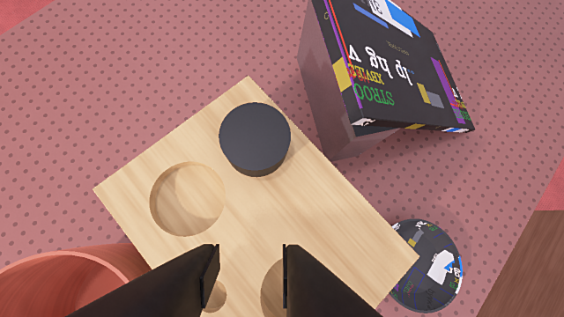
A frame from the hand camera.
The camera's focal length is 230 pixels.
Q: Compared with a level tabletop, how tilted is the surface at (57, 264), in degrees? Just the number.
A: 87
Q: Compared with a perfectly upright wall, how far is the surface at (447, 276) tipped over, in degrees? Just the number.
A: 43
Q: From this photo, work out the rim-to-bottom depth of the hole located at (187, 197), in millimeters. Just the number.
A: 7
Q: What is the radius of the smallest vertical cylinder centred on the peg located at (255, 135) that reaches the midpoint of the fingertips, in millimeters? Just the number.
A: 55
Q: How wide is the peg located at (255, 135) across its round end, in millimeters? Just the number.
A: 37
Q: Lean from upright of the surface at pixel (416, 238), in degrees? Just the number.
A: 89
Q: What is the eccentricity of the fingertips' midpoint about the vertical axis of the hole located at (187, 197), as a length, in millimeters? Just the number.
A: 45
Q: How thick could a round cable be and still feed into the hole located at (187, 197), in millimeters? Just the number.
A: 41
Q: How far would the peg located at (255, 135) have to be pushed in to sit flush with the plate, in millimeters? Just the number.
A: 21
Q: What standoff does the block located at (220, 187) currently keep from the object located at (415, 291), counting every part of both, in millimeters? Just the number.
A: 7
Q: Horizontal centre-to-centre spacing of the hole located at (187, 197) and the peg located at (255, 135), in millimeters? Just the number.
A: 48
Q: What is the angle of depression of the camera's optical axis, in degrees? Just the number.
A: 76
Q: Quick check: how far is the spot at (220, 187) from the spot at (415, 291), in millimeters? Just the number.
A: 186
